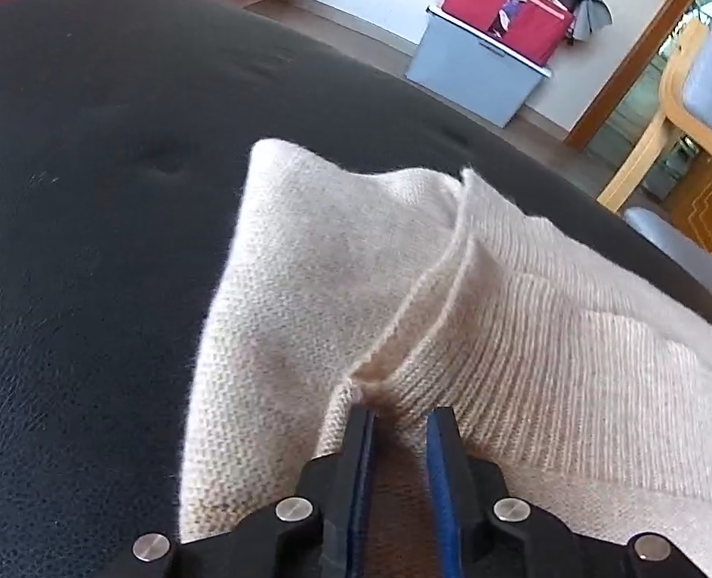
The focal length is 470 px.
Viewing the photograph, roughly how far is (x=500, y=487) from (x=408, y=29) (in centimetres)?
245.2

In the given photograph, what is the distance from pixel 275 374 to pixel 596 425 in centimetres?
10.7

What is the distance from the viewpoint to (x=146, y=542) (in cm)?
6.5

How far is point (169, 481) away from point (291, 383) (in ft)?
0.134

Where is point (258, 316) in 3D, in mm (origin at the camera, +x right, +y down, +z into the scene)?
(-26, 7, 124)

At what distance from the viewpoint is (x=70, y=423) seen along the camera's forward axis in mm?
100

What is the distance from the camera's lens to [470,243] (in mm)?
178

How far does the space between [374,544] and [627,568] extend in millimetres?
57

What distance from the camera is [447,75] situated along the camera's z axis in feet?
6.040

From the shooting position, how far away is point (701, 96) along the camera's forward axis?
0.539 meters

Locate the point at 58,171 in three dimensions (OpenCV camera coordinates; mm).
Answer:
(-116, -45, 149)

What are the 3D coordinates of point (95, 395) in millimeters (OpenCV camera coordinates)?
(-70, 28, 107)

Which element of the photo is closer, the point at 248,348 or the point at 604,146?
the point at 248,348

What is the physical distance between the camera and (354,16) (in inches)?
82.92

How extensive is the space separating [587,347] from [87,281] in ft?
0.580

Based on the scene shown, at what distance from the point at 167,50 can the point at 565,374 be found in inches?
10.68

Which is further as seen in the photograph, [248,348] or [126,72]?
[126,72]

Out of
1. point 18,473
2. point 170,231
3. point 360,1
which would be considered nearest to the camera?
point 18,473

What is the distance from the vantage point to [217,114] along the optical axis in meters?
0.210

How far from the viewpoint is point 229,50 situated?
263 mm

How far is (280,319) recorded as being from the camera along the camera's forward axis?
127 millimetres

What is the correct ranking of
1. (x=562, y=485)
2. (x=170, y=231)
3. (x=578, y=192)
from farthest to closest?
(x=578, y=192), (x=170, y=231), (x=562, y=485)
